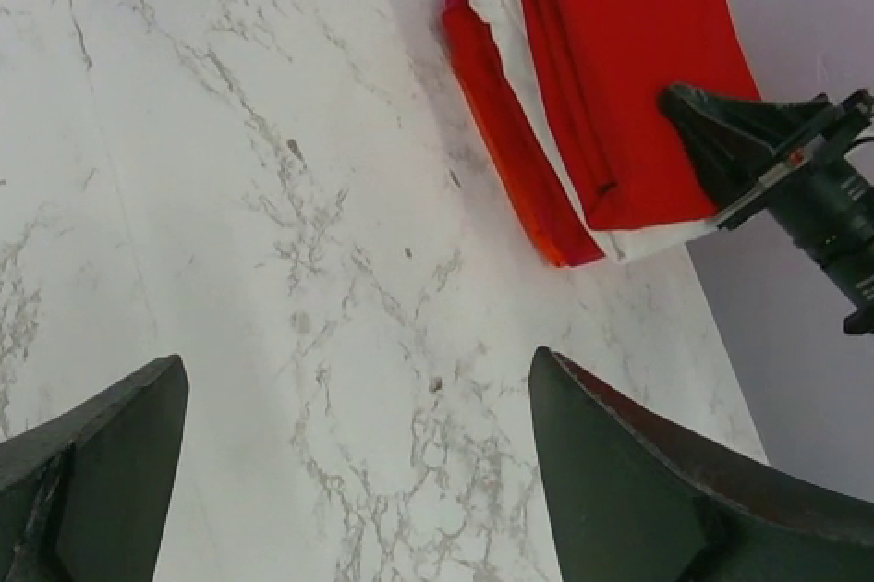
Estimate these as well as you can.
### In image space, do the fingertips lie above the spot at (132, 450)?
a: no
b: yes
b

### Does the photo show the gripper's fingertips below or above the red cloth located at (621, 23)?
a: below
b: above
a

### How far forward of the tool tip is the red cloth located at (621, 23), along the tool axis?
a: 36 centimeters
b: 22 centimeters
a

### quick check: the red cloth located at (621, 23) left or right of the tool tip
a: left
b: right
b

